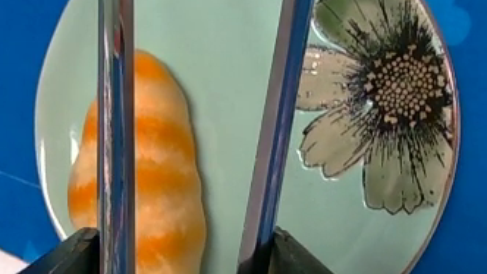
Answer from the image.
If the robot picked up the green plate at (376, 126), it would carry it to the bread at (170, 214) by moving it to the left in the frame.
The green plate at (376, 126) is the target; the vertical direction the bread needs to travel in the image is up.
